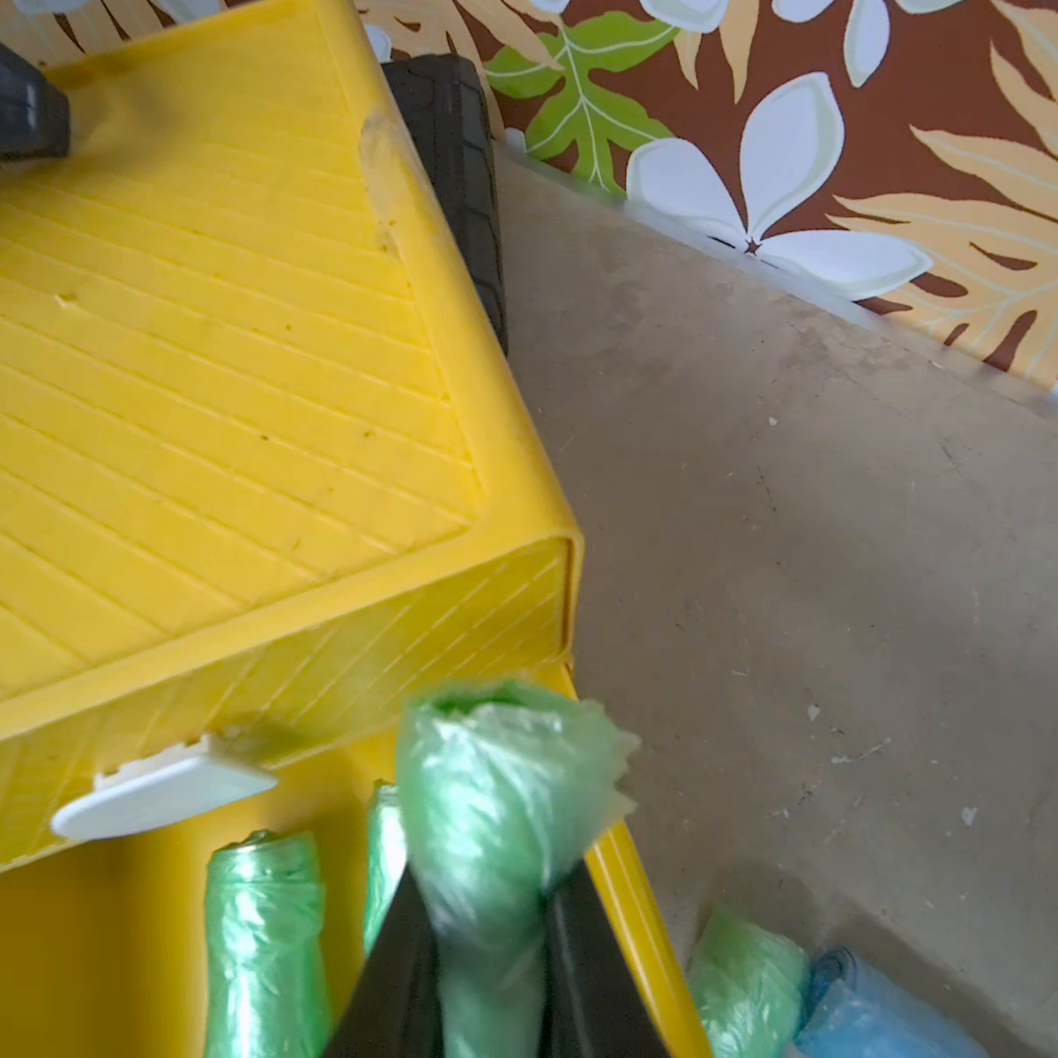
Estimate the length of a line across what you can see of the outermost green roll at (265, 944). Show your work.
Real size ≈ 3.2 cm
Edges: (207, 944), (319, 944)
Size in pixels = 319 - 207 = 112 px
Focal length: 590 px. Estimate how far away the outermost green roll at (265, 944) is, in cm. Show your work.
Depth = focal length * real size / size in pixels = 590 * 3.2 / 112 = 16.9 cm
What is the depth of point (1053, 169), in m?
0.307
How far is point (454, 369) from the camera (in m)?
0.116
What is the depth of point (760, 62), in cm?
36.7
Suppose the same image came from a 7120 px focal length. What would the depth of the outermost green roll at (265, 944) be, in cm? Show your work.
Depth = focal length * real size / size in pixels = 7120 * 3.2 / 112 = 203.4 cm
